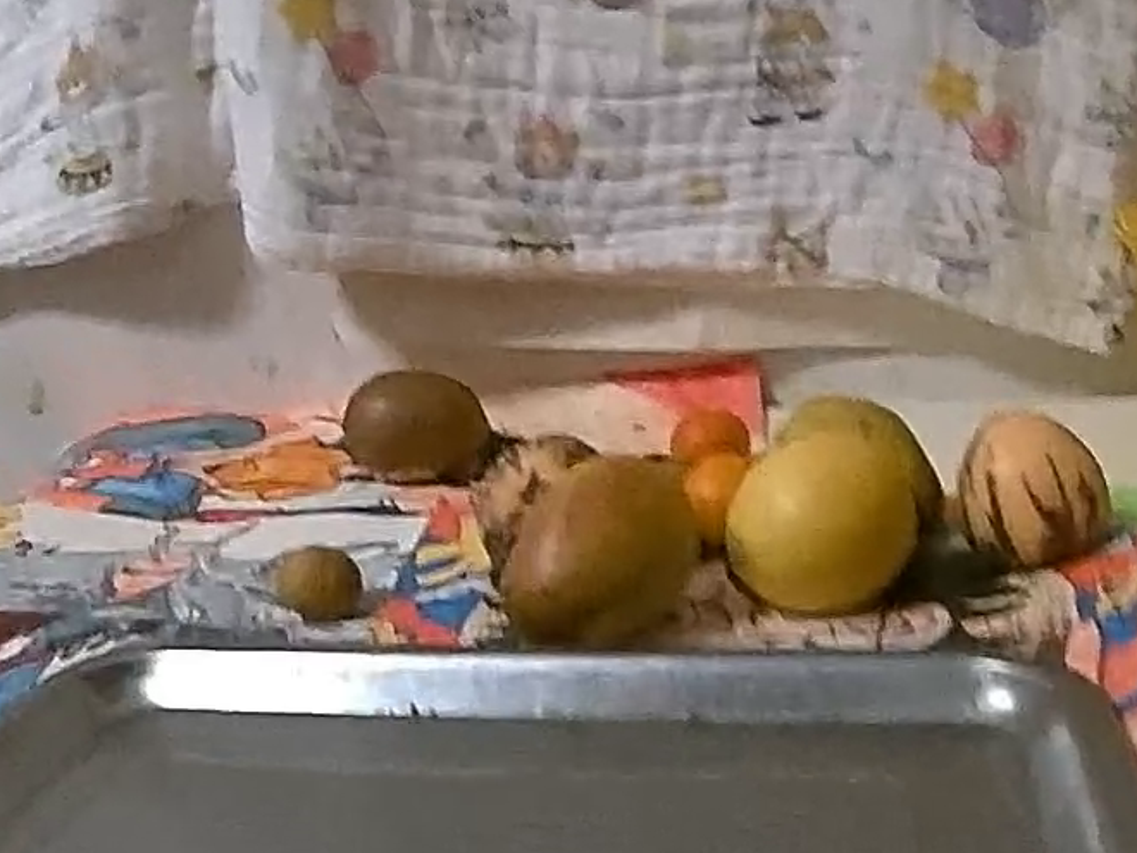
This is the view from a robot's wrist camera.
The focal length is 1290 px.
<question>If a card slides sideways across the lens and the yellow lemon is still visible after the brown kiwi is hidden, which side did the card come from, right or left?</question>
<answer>left</answer>
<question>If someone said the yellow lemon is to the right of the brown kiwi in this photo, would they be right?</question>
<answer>yes</answer>
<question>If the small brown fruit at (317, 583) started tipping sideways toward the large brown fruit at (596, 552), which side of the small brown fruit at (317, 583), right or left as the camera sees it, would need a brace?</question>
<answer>right</answer>
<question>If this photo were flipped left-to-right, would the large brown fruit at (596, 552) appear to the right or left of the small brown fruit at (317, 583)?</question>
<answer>left</answer>
